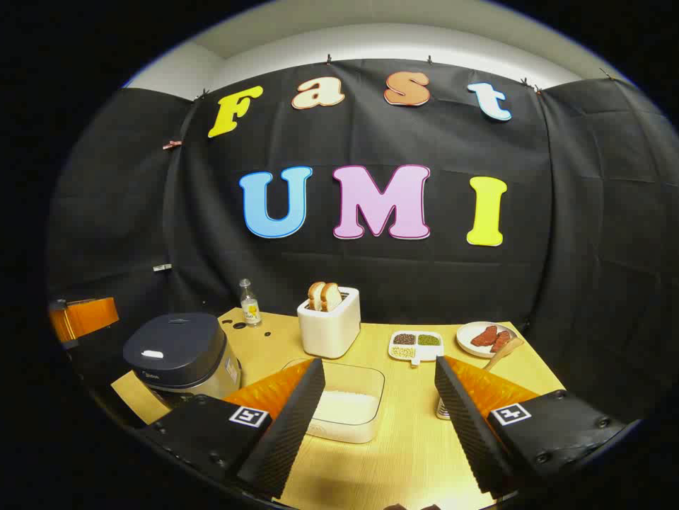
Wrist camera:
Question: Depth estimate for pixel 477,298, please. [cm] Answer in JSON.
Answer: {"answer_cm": 78.4}

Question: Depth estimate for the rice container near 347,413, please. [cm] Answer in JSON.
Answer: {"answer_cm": 33.6}

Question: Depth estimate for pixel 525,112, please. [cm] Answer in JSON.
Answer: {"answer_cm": 61.4}

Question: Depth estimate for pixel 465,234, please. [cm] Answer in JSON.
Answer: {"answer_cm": 76.0}

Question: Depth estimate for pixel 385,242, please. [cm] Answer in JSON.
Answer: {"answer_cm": 81.3}

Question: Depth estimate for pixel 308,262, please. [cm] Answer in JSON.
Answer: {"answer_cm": 87.5}

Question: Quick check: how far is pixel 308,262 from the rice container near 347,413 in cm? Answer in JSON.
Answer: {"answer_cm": 63.4}

